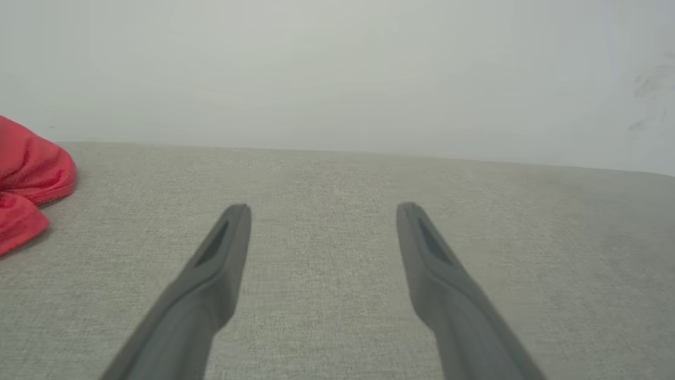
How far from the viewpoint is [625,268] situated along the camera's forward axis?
0.32 meters

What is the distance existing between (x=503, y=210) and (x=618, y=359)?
171mm

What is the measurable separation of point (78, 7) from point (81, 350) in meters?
0.53

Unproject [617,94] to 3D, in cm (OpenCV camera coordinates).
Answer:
(55.1, -18.9, 70.6)

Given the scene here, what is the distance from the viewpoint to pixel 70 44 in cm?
54.3

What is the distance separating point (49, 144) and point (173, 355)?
0.36 meters

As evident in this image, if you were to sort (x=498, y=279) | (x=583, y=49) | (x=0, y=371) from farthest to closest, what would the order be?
(x=583, y=49) > (x=498, y=279) > (x=0, y=371)

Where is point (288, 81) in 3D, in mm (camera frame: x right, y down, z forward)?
(-81, -182, 613)

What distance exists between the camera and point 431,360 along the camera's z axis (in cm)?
22.1

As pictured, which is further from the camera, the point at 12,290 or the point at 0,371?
the point at 12,290

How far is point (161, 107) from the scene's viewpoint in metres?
0.61

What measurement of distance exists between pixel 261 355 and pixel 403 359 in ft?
0.28

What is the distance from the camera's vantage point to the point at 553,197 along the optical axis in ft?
1.39

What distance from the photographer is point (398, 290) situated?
0.26 m

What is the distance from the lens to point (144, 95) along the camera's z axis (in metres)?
0.59

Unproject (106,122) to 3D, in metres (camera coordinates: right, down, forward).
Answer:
(-0.387, -0.113, 0.608)

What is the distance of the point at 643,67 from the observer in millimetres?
686

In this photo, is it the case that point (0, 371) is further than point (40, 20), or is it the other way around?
point (40, 20)

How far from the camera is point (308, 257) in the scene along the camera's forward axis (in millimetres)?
282

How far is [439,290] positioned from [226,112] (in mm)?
608

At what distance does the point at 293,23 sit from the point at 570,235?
476 millimetres

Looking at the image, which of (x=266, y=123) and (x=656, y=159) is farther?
(x=656, y=159)

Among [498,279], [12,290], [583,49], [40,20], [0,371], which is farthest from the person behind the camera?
[583,49]
